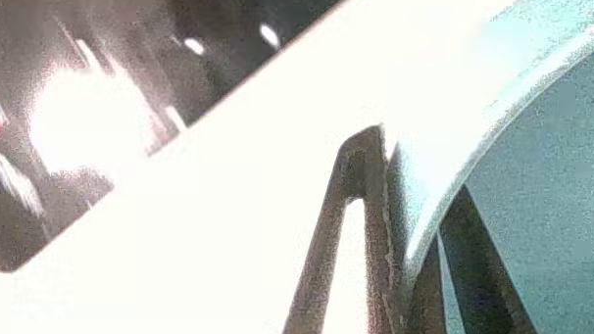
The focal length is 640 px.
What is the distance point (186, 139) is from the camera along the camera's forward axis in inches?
11.55

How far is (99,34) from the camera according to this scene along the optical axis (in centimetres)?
27.1

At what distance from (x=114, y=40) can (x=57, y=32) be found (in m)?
0.023

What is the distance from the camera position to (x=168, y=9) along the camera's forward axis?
0.271m

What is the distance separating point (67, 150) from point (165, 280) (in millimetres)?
80

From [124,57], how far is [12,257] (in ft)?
0.363

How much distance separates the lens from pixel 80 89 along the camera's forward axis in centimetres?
27.8

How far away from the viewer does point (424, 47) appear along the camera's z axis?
0.291m

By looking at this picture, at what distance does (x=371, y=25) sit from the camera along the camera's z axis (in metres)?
0.285

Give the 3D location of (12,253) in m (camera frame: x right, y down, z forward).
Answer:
(-0.132, 0.040, 0.302)

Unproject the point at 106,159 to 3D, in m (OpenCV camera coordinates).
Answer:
(-0.085, -0.003, 0.291)

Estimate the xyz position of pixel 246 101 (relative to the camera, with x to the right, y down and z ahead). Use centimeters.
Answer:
(-2.2, -2.9, 29.1)

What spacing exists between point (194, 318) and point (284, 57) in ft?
0.465

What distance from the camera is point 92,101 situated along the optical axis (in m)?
0.281

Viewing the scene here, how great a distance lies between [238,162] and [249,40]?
5.7cm

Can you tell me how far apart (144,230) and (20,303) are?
7.2 centimetres

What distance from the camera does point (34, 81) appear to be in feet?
0.902

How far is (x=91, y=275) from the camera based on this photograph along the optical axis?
313 mm
